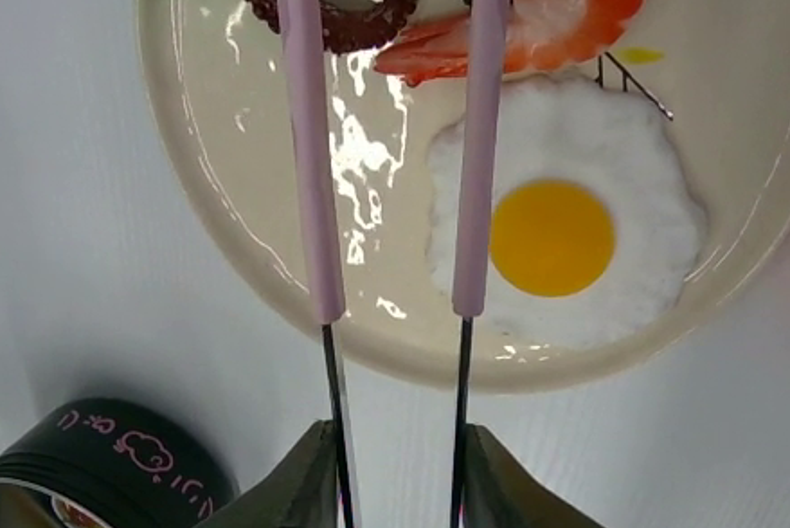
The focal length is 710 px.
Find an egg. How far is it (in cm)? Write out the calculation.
Position in the image: (600, 224)
Endpoints: (585, 346), (610, 91)
Span in the image = sqrt((610 - 585)^2 + (346 - 91)^2) = 256 px
Real span: about 8.5 cm
Depth = focal length * real span / span in the image = 710 * 8.5 / 256 = 23.6 cm
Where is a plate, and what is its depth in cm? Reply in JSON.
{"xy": [744, 17], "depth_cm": 18.0}
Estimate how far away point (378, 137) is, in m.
0.229
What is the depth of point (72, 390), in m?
0.366
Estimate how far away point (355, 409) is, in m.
0.311
